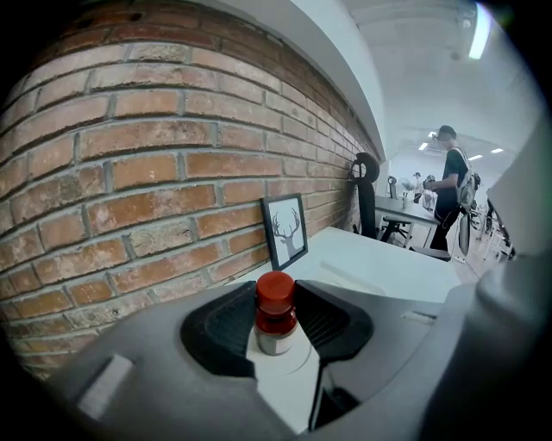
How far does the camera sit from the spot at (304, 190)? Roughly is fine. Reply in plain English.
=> The depth of the spot at (304, 190) is 0.44 m.
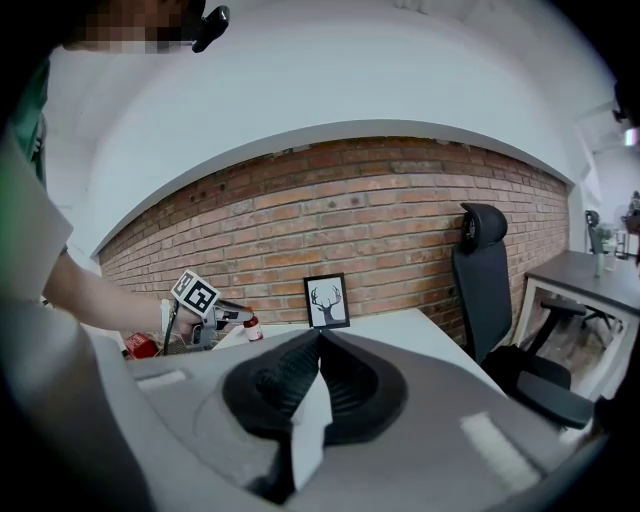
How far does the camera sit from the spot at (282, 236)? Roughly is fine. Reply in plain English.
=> The depth of the spot at (282, 236) is 0.57 m.
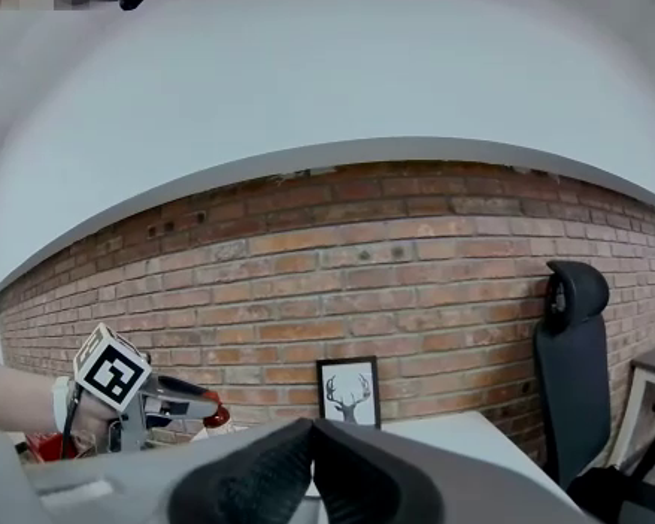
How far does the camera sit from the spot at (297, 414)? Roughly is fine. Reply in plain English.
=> The depth of the spot at (297, 414) is 0.52 m.
